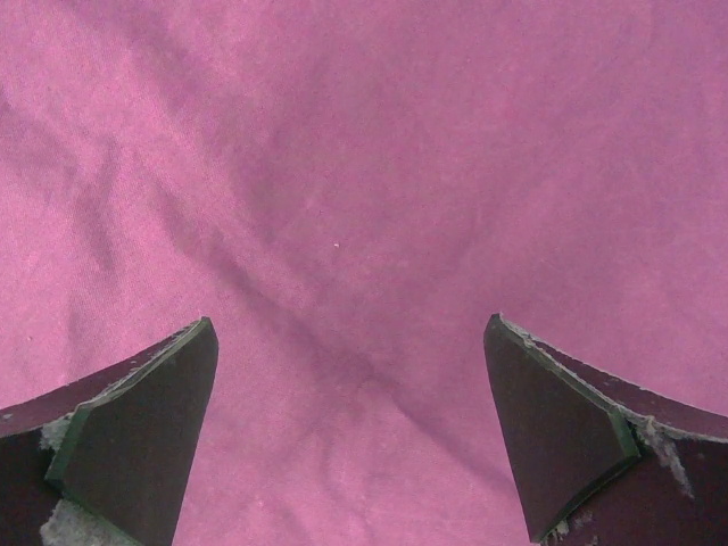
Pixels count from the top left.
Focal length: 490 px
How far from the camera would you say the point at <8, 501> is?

Maybe 0.059 m.

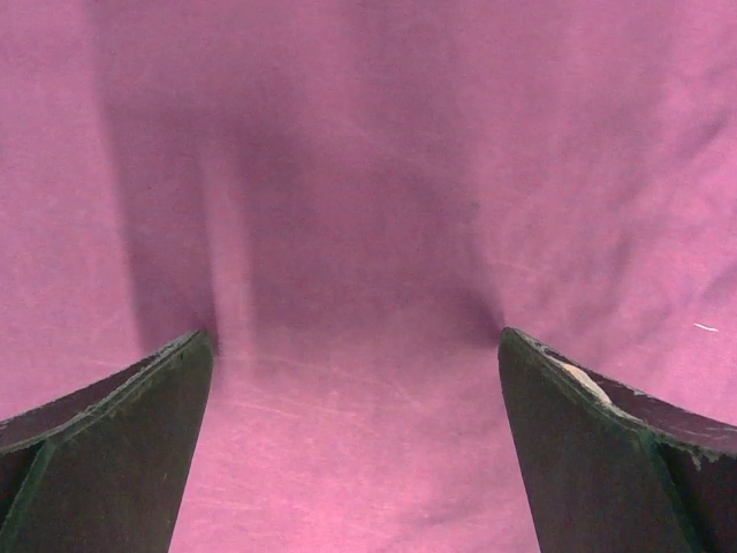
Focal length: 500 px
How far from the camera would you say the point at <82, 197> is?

Maybe 0.134 m.

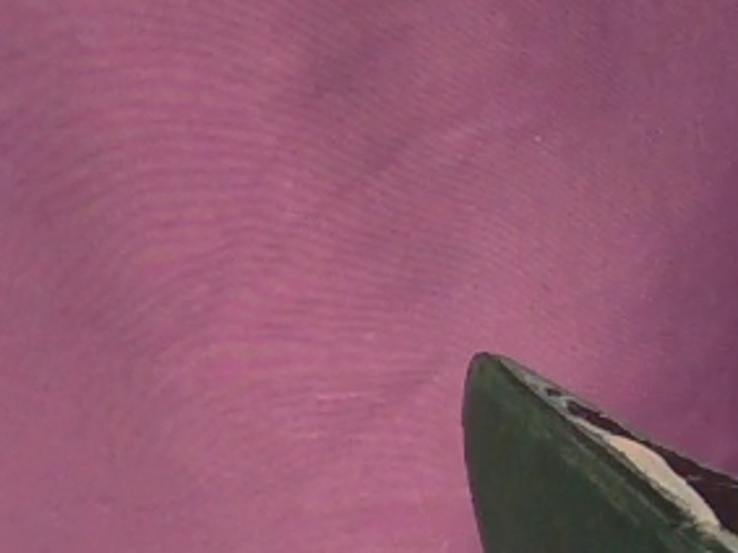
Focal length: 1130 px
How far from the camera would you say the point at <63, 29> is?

Maybe 0.307 m.

